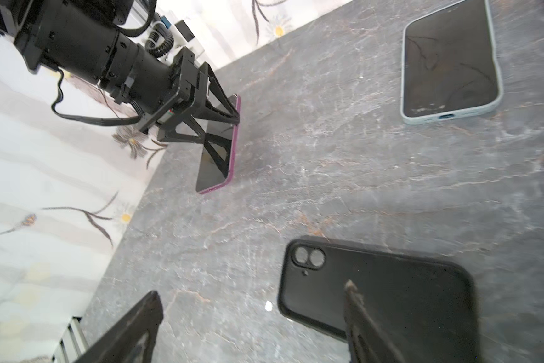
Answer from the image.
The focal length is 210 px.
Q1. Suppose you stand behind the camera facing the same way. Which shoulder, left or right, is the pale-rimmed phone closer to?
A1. Right.

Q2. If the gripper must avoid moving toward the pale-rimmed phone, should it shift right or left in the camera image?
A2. Left.

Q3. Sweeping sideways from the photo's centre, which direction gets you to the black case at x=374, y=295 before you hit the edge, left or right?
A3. Right.

